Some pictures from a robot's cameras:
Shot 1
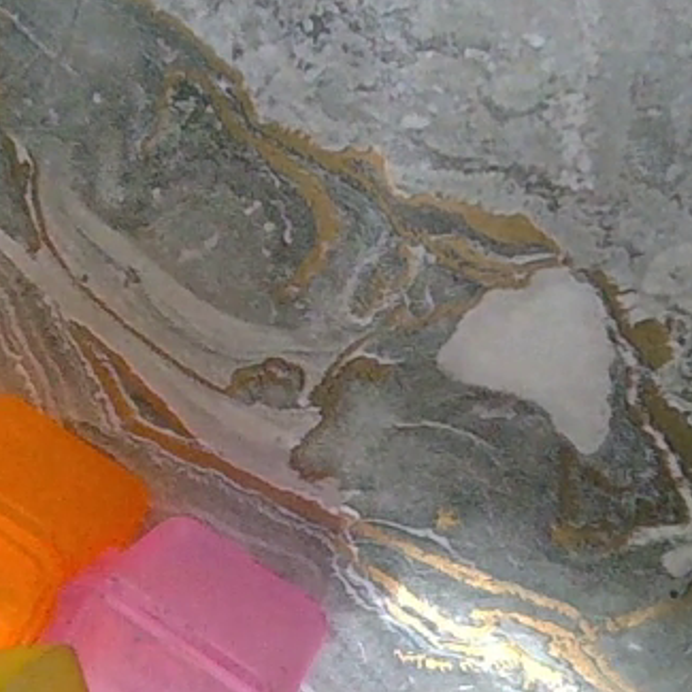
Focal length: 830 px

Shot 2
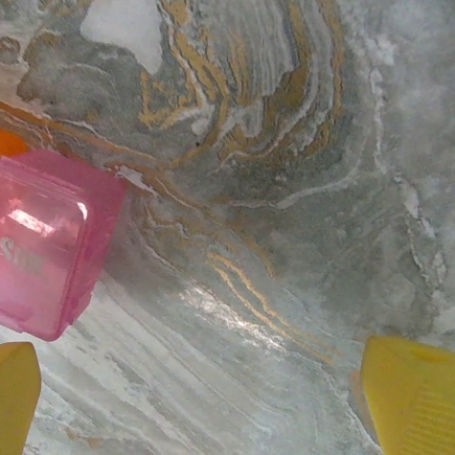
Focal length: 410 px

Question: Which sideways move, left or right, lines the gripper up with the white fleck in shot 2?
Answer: Left.

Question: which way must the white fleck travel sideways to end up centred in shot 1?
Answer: Left.

